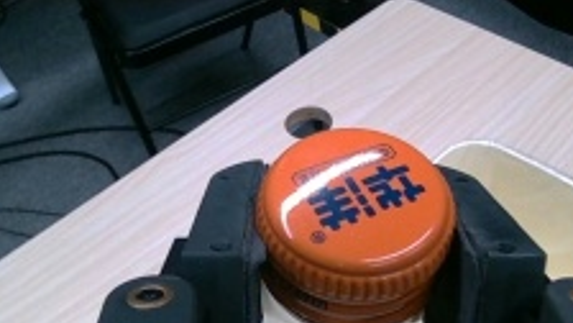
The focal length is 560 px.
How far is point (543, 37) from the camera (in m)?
1.502
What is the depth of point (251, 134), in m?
0.583
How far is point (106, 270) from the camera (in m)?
0.490
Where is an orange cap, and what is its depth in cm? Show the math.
Pixel: (356, 208)
Edge pixels: (260, 199), (442, 260)
Apparent size = √((442 - 260)² + (260 - 199)²) = 192 px
Physical size ≈ 2.9 cm
Depth = focal length · physical size / apparent size = 560 · 2.9 / 192 = 8.5 cm
